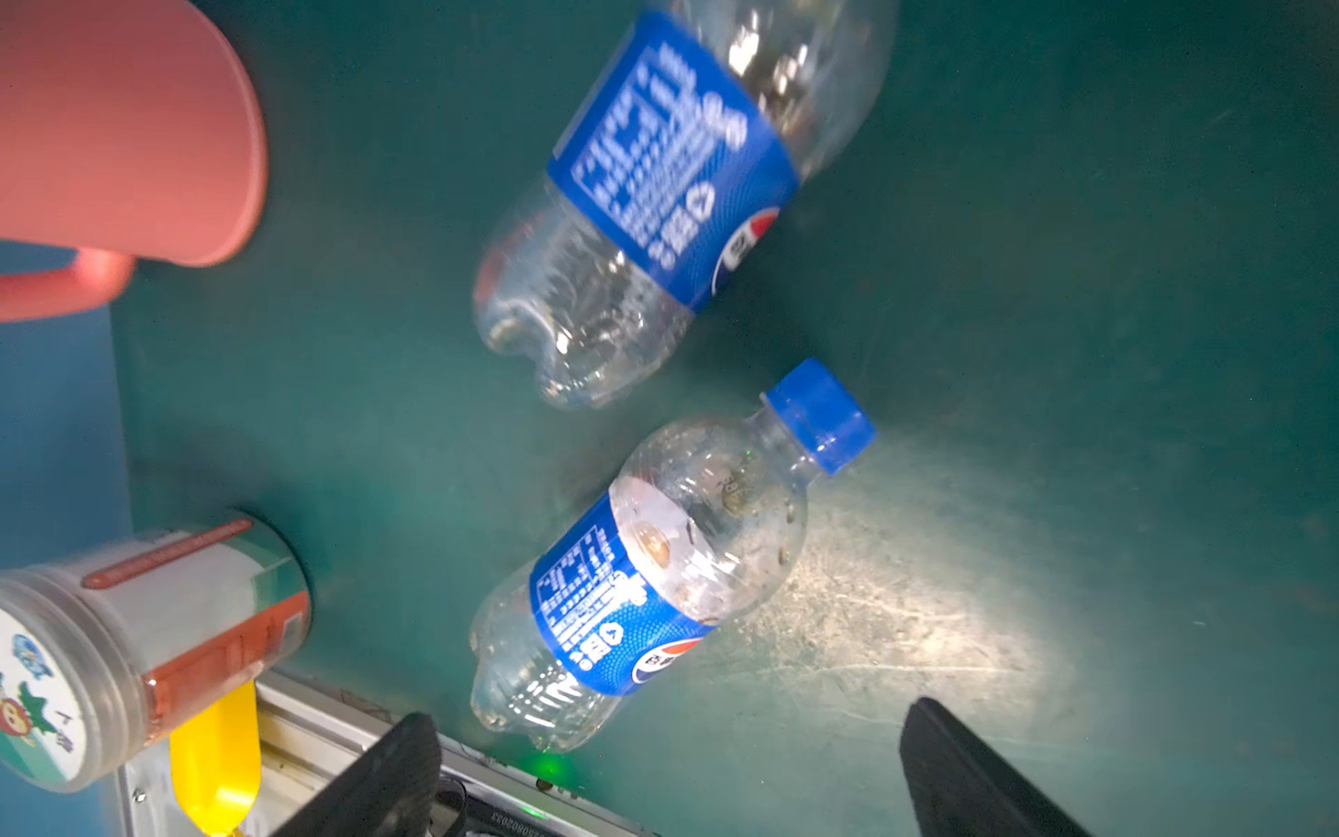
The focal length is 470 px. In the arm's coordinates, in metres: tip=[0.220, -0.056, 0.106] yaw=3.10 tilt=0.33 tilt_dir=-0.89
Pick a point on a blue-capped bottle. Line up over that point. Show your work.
Blue-capped bottle: at (732, 97)
Going straight down, the gripper lands at: (690, 616)
Offset right in the picture ≈ 0.009 m
Offset up in the picture ≈ 0.120 m
Picture right, in the arm's axes = (cos(yaw), sin(yaw)) = (cos(3.10), sin(3.10)) = (-0.999, 0.042)
Picture up, in the arm's axes = (-sin(yaw), cos(yaw)) = (-0.042, -0.999)
Move = offset right * picture right + offset up * picture up = 0.009 * (-0.999, 0.042) + 0.120 * (-0.042, -0.999) = (-0.014, -0.120) m
Goal = tip + move = (0.220, -0.056) + (-0.014, -0.120) = (0.206, -0.176) m
Length of the move = sqrt((-0.014)^2 + (-0.120)^2) = 0.121 m
Lined up before the move (within 0.02 m)? 0.121 >= 0.02, so no
